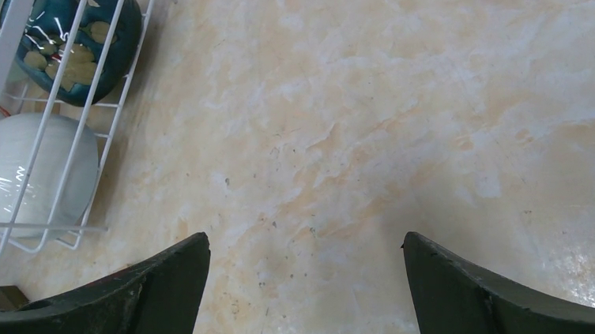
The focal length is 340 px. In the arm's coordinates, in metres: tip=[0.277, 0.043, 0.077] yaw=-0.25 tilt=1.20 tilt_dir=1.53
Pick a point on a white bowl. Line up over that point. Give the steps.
White bowl: pixel (4, 155)
Spot straight below the gripper: (358, 253)
Offset right in the picture ~ -0.251 m
Offset up in the picture ~ 0.076 m
Picture right, in the arm's axes = (cos(yaw), sin(yaw)) = (cos(-0.25), sin(-0.25)) = (0.969, -0.247)
Picture up, in the arm's axes = (-sin(yaw), cos(yaw)) = (0.247, 0.969)
Move = offset right * picture right + offset up * picture up = -0.251 * (0.969, -0.247) + 0.076 * (0.247, 0.969) = (-0.224, 0.136) m
Target = tip + move = (0.277, 0.043) + (-0.224, 0.136) = (0.053, 0.179) m
Distance to move = sqrt((-0.224)**2 + 0.136**2) = 0.262 m
Lined up before the move (within 0.02 m)? 0.262 >= 0.02, so no
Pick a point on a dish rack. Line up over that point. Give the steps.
Dish rack: pixel (0, 51)
Spot straight below the gripper: (358, 253)
Offset right in the picture ~ -0.194 m
Offset up in the picture ~ 0.126 m
Picture right, in the arm's axes = (cos(yaw), sin(yaw)) = (cos(-0.25), sin(-0.25)) = (0.969, -0.247)
Picture up, in the arm's axes = (-sin(yaw), cos(yaw)) = (0.247, 0.969)
Move = offset right * picture right + offset up * picture up = -0.194 * (0.969, -0.247) + 0.126 * (0.247, 0.969) = (-0.157, 0.170) m
Target = tip + move = (0.277, 0.043) + (-0.157, 0.170) = (0.120, 0.213) m
Distance to move = sqrt((-0.157)**2 + 0.170**2) = 0.231 m
Lined up before the move (within 0.02 m)? 0.231 >= 0.02, so no
